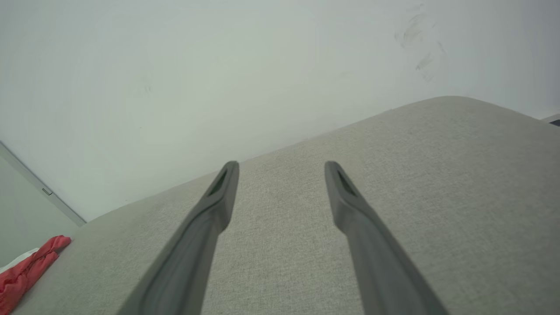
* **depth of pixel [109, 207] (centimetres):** 86
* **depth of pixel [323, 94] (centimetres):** 63
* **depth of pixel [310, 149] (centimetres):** 44
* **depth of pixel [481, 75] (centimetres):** 59
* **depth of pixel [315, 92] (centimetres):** 62
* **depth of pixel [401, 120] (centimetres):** 41
